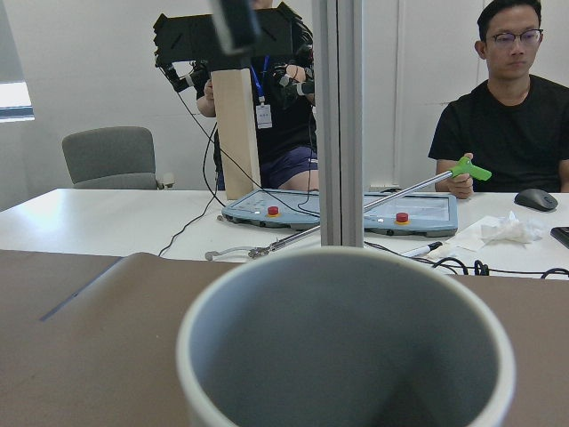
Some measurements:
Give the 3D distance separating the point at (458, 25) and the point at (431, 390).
Approximately 2412 mm
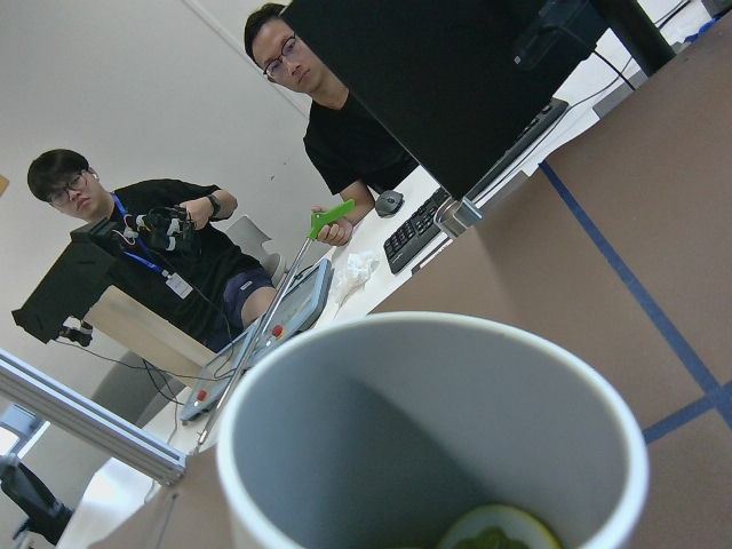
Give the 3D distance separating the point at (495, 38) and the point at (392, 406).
Approximately 617 mm
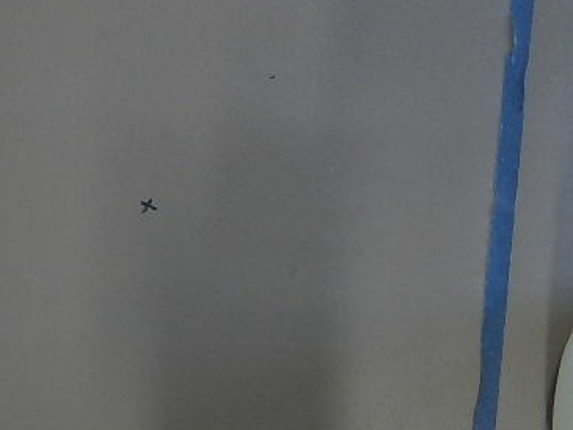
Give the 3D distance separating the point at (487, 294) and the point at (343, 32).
Approximately 138 mm
